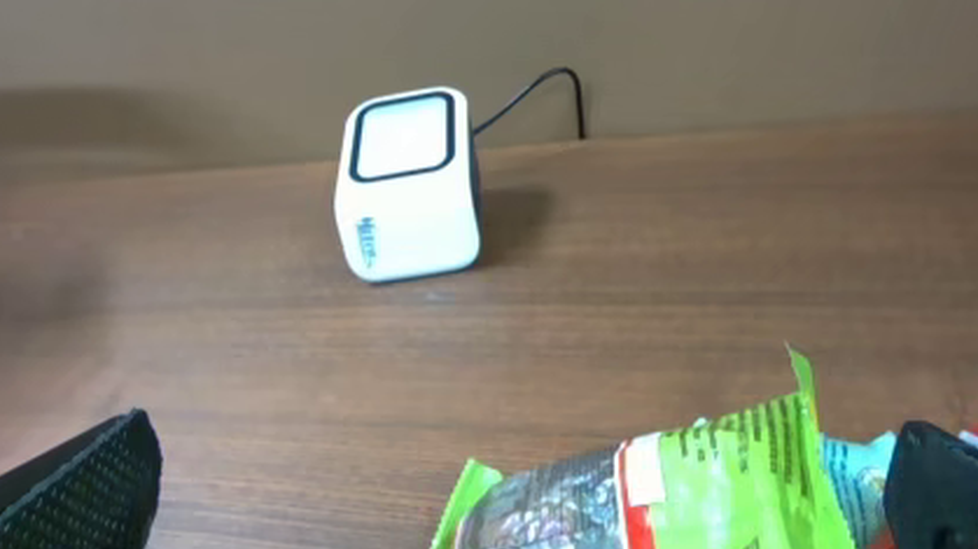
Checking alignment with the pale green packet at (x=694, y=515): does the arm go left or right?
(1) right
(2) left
(1)
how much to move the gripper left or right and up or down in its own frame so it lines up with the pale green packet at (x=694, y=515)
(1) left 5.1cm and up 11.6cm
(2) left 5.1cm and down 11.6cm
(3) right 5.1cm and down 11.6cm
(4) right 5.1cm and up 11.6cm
(3)
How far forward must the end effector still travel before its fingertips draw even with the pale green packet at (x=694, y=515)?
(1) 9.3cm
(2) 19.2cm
(1)
